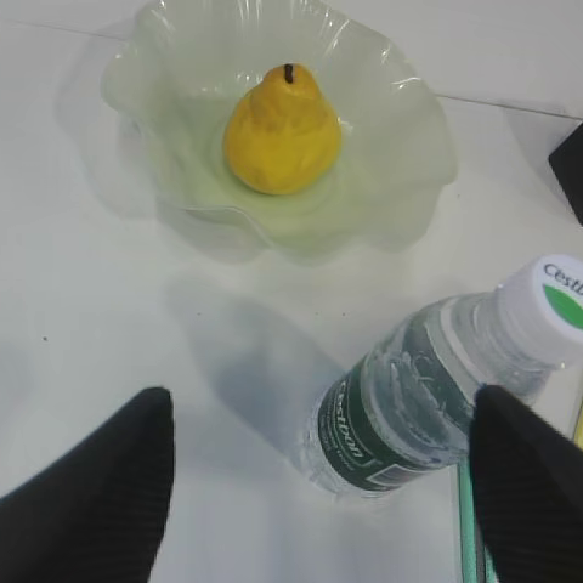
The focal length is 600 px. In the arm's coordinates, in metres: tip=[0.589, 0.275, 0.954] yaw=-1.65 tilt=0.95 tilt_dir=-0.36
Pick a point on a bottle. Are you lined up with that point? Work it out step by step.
Bottle: pixel (389, 425)
Going straight down, the gripper lands at: (163, 539)
Gap right in the image ≈ 0.068 m
Gap up in the image ≈ 0.035 m
Image right, in the arm's axes = (cos(yaw), sin(yaw)) = (cos(-1.65), sin(-1.65)) = (-0.079, -0.997)
Image up, in the arm's axes = (-sin(yaw), cos(yaw)) = (0.997, -0.079)
Move = gap right × image right + gap up × image up = 0.068 × (-0.079, -0.997) + 0.035 × (0.997, -0.079) = (0.030, -0.071) m
Target = tip + move = (0.589, 0.275) + (0.030, -0.071) = (0.619, 0.204) m
Distance to move = √(0.030² + (-0.071)²) = 0.077 m
Lined up (within 0.02 m)? 0.077 ≥ 0.02, so no
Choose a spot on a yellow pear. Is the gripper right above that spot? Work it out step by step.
Yellow pear: pixel (283, 134)
Going straight down, the gripper lands at: (163, 539)
Gap right in the image ≈ 0.031 m
Gap up in the image ≈ 0.210 m
Image right, in the arm's axes = (cos(yaw), sin(yaw)) = (cos(-1.65), sin(-1.65)) = (-0.079, -0.997)
Image up, in the arm's axes = (-sin(yaw), cos(yaw)) = (0.997, -0.079)
Move = gap right × image right + gap up × image up = 0.031 × (-0.079, -0.997) + 0.210 × (0.997, -0.079) = (0.207, -0.047) m
Target = tip + move = (0.589, 0.275) + (0.207, -0.047) = (0.796, 0.228) m
Distance to move = √(0.207² + (-0.047)²) = 0.212 m
Lined up (within 0.02 m)? 0.212 ≥ 0.02, so no
